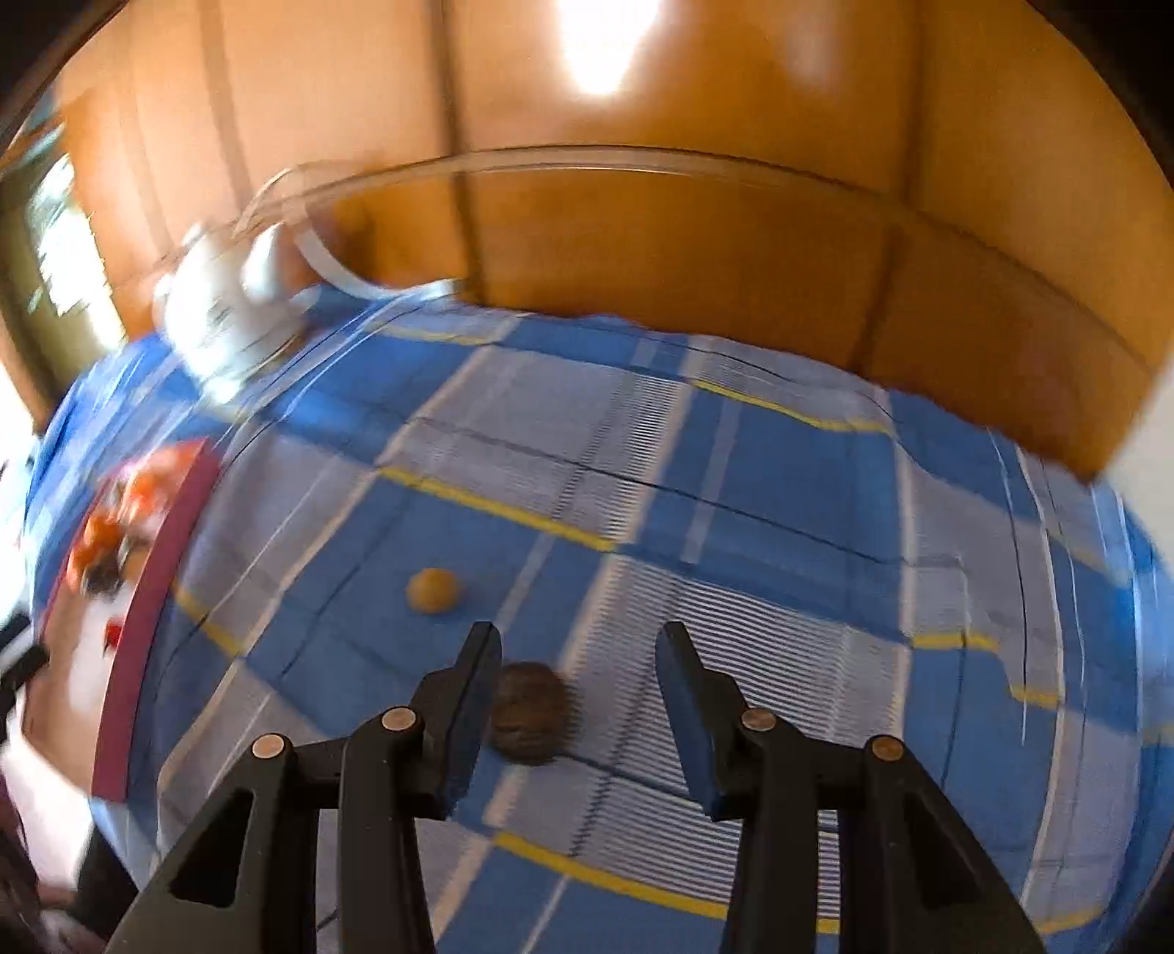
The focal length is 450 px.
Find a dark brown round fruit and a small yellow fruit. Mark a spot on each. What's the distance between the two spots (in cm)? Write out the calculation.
Dark brown round fruit: pixel (532, 700), depth ≈ 17.3 cm
Small yellow fruit: pixel (434, 591), depth ≈ 21.3 cm
Offset in the image plane ≈ 6.5 cm
Depth offset = 21.3 - 17.3 = 4.0 cm
Straight-line distance = √(offset in the image plane² + depth offset²) = √(6.5² + 4.0²) = 7.6 cm
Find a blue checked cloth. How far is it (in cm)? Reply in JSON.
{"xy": [866, 555], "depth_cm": 22.7}
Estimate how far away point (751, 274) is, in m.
0.324
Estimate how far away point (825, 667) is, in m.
0.192
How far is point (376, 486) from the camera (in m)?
0.278
